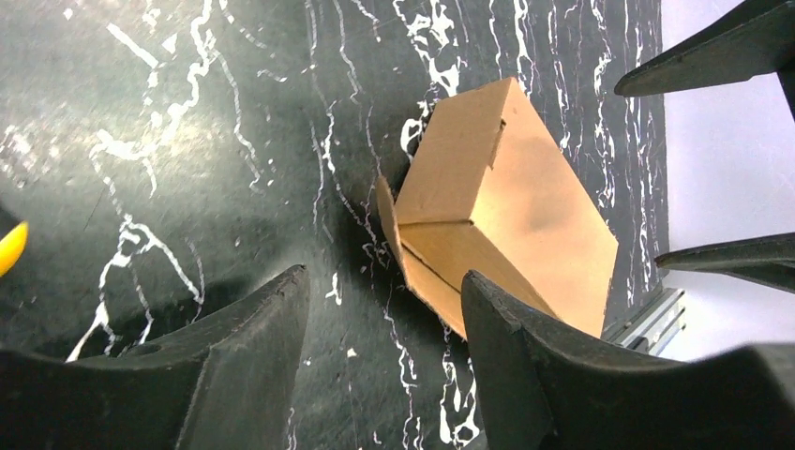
### Before grasping the brown cardboard paper box located at (492, 213), does the gripper need to go left? Write 1 for yes and 0 for no.
0

### camera to the brown cardboard paper box located at (492, 213) distance pls
Approx. 19 cm

